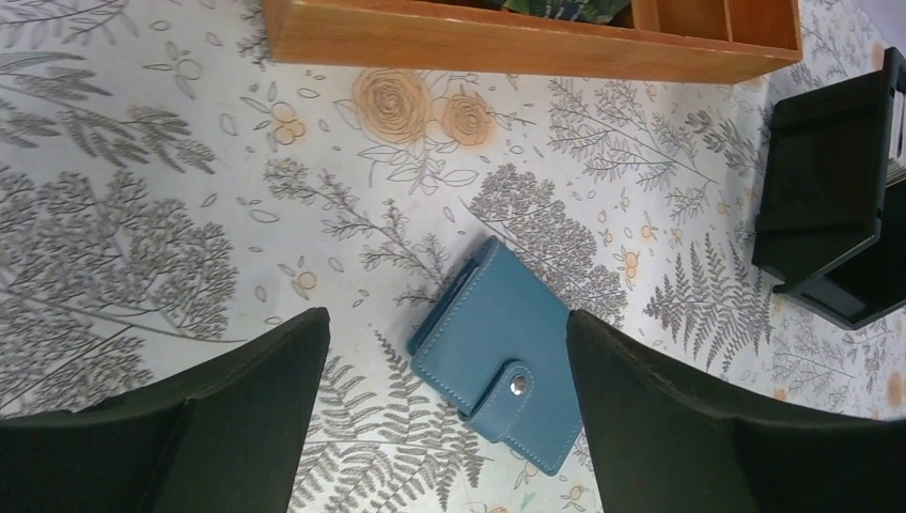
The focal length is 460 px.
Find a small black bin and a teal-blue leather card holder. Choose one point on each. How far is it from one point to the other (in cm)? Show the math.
Small black bin: pixel (831, 216), depth ≈ 31.8 cm
Teal-blue leather card holder: pixel (485, 347), depth ≈ 21.8 cm
Offset in the image plane ≈ 26.0 cm
Depth offset = 31.8 − 21.8 = 10.0 cm
Distance = √(offset in the image plane² + depth offset²) = √(26.0² + 10.0²) = 27.9 cm
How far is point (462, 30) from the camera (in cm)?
18.8
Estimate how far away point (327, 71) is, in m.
0.203
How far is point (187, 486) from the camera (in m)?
0.071
